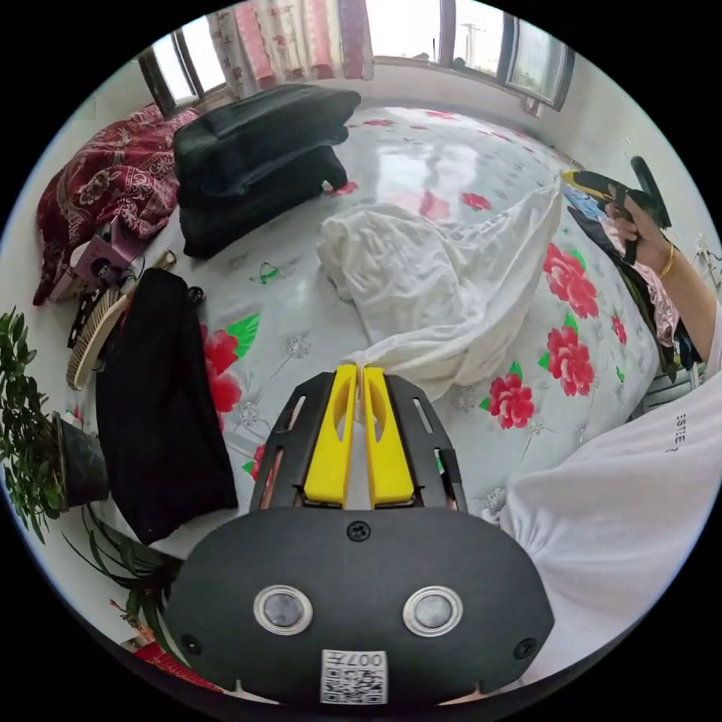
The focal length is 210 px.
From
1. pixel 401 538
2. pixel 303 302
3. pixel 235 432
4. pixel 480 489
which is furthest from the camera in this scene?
pixel 303 302

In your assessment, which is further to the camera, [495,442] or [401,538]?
[495,442]

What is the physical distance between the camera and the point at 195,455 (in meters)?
0.201

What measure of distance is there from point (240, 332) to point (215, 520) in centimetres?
29.9

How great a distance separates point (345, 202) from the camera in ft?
1.233

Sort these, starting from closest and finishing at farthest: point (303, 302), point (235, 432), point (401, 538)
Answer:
point (401, 538) → point (235, 432) → point (303, 302)

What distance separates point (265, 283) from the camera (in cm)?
32.4

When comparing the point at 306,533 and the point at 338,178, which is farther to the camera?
the point at 338,178

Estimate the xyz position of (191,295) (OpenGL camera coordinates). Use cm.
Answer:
(-31.3, 13.1, -29.5)

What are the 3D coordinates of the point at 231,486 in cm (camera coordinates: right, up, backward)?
(-18.4, -16.5, -23.1)

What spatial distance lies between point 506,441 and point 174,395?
17.77 inches

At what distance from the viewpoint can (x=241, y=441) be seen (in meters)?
0.259

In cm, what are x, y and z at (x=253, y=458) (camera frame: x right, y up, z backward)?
(-15.1, -12.5, -25.2)

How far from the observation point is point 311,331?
296 mm

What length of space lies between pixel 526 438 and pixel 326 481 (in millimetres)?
309

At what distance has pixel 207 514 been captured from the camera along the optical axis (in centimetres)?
22.3

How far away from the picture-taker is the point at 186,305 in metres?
0.271

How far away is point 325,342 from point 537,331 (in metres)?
0.348

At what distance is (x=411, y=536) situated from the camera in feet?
0.145

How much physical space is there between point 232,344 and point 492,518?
46.2 cm

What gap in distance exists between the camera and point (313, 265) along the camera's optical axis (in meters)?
0.328

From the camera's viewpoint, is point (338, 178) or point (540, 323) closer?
point (540, 323)

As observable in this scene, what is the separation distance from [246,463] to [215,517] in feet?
0.375
